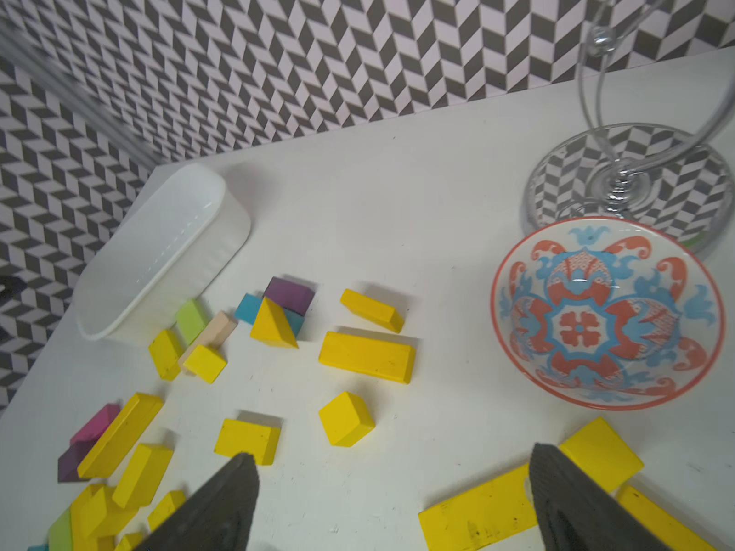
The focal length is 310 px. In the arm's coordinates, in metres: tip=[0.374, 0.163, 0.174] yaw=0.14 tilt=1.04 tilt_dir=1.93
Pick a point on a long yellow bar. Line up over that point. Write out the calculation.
Long yellow bar: pixel (478, 513)
Spot straight below the gripper: (452, 475)
Offset right in the picture ≈ 0.016 m
Offset up in the picture ≈ -0.020 m
Picture right, in the arm's axes = (cos(yaw), sin(yaw)) = (cos(0.14), sin(0.14)) = (0.990, 0.140)
Picture up, in the arm's axes = (-sin(yaw), cos(yaw)) = (-0.140, 0.990)
Move = offset right · picture right + offset up · picture up = 0.016 · (0.990, 0.140) + (-0.020) · (-0.140, 0.990) = (0.019, -0.018) m
New position = tip + move = (0.374, 0.163) + (0.019, -0.018) = (0.393, 0.145) m
Distance to move = √(0.019² + (-0.018)²) = 0.026 m
Already lined up (within 0.02 m)? 0.026 ≥ 0.02, so no
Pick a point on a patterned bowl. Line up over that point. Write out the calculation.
Patterned bowl: pixel (607, 314)
Spot straight below the gripper: (452, 475)
Offset right in the picture ≈ 0.127 m
Offset up in the picture ≈ 0.097 m
Picture right, in the arm's axes = (cos(yaw), sin(yaw)) = (cos(0.14), sin(0.14)) = (0.990, 0.140)
Picture up, in the arm's axes = (-sin(yaw), cos(yaw)) = (-0.140, 0.990)
Move = offset right · picture right + offset up · picture up = 0.127 · (0.990, 0.140) + 0.097 · (-0.140, 0.990) = (0.112, 0.114) m
New position = tip + move = (0.374, 0.163) + (0.112, 0.114) = (0.486, 0.277) m
Distance to move = √(0.112² + 0.114²) = 0.160 m
Already lined up (within 0.02 m)? 0.160 ≥ 0.02, so no
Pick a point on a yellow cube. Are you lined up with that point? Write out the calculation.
Yellow cube: pixel (346, 419)
Spot straight below the gripper: (452, 475)
Offset right in the picture ≈ -0.076 m
Offset up in the picture ≈ 0.036 m
Picture right, in the arm's axes = (cos(yaw), sin(yaw)) = (cos(0.14), sin(0.14)) = (0.990, 0.140)
Picture up, in the arm's axes = (-sin(yaw), cos(yaw)) = (-0.140, 0.990)
Move = offset right · picture right + offset up · picture up = -0.076 · (0.990, 0.140) + 0.036 · (-0.140, 0.990) = (-0.080, 0.025) m
New position = tip + move = (0.374, 0.163) + (-0.080, 0.025) = (0.294, 0.188) m
Distance to move = √((-0.080)² + 0.025²) = 0.084 m
Lined up (within 0.02 m)? 0.084 ≥ 0.02, so no
